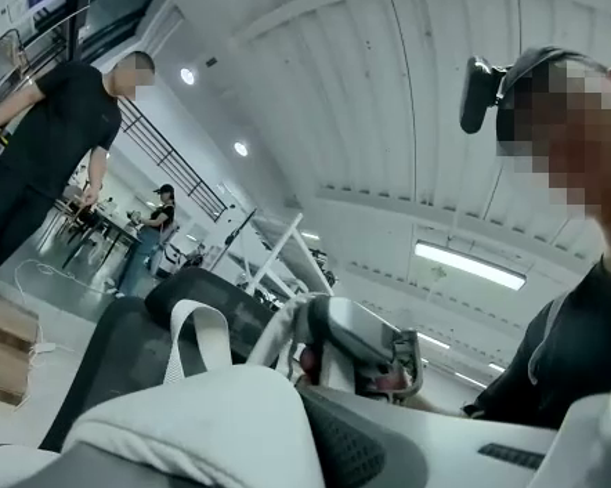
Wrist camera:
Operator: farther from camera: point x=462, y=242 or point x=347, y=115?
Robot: Point x=462, y=242.
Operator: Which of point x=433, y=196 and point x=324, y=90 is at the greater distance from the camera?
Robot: Point x=433, y=196.
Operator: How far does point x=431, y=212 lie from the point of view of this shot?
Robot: 6.9 feet.
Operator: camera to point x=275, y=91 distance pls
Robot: 6.4 feet.
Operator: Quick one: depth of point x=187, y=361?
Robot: 1.3 feet.
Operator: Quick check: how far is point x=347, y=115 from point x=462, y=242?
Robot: 6.1 feet.
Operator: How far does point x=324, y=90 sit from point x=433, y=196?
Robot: 4.8 feet.
